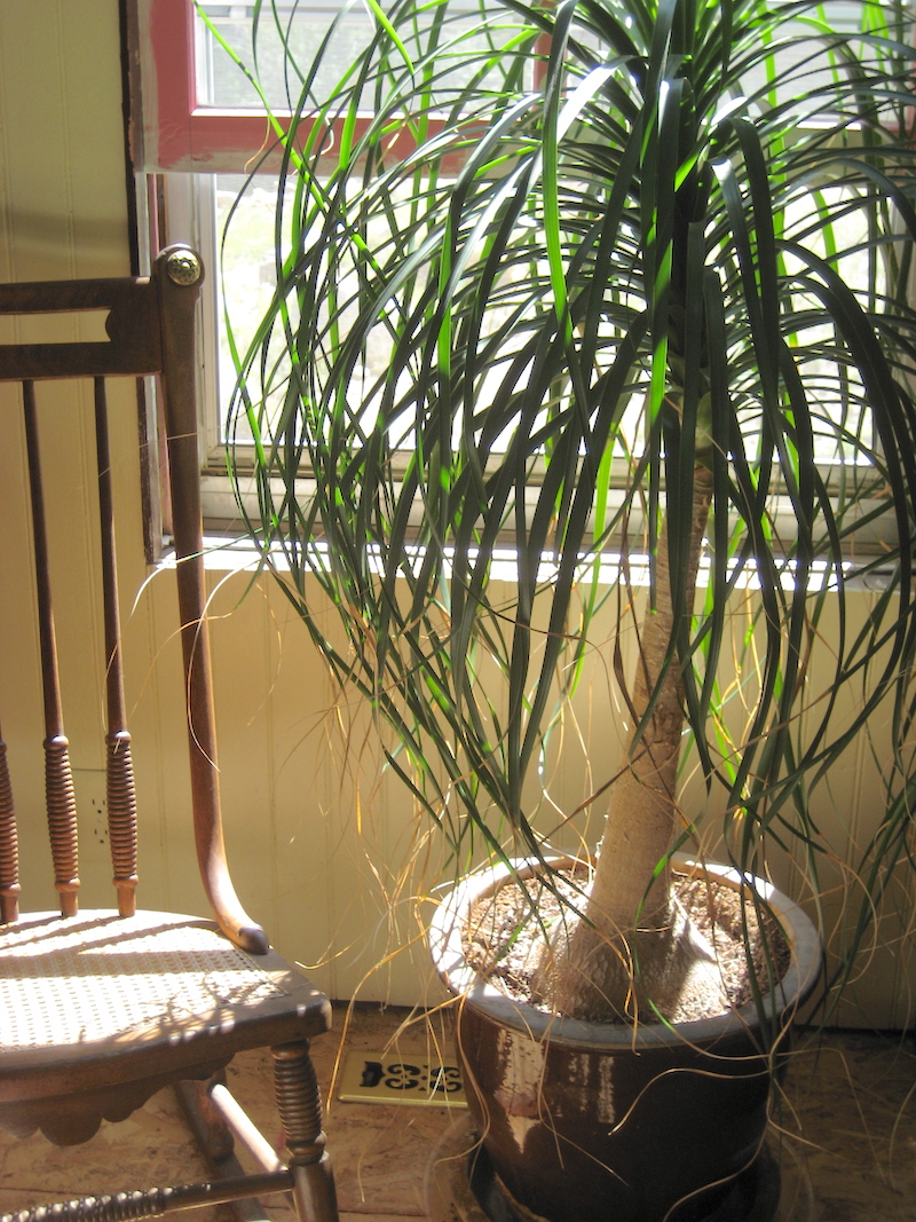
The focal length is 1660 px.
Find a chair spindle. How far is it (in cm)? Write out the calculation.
Position in the image: (52, 688)
Opposite edges: (30, 380), (70, 915)
Size in pixels = √((70 − 30)² + (915 − 380)²) = 536 px
Real size ≈ 50.3 cm
Depth = focal length × real size ÷ size in pixels = 1660 × 50.3 ÷ 536 = 155.8 cm
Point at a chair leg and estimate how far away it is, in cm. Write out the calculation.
Position in the image: (206, 1118)
Opposite edges: (194, 1081), (221, 1161)
Size in pixels = √((221 − 194)² + (1161 − 1081)²) = 84 px
Real size ≈ 8.3 cm
Depth = focal length × real size ÷ size in pixels = 1660 × 8.3 ÷ 84 = 164.0 cm
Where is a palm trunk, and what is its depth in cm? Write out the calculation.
Position in the image: (637, 832)
Opposite edges: (602, 1017), (700, 464)
Size in pixels = √((700 − 602)² + (1017 − 464)²) = 562 px
Real size ≈ 49.2 cm
Depth = focal length × real size ÷ size in pixels = 1660 × 49.2 ÷ 562 = 145.3 cm
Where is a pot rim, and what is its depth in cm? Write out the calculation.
Position in the image: (623, 1033)
Opposite edges: (433, 960), (818, 974)
Size in pixels = √((818 − 433)² + (974 − 960)²) = 385 px
Real size ≈ 33.5 cm
Depth = focal length × real size ÷ size in pixels = 1660 × 33.5 ÷ 385 = 144.4 cm
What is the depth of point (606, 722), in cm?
177.9
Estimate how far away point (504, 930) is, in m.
1.557
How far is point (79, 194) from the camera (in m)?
1.714
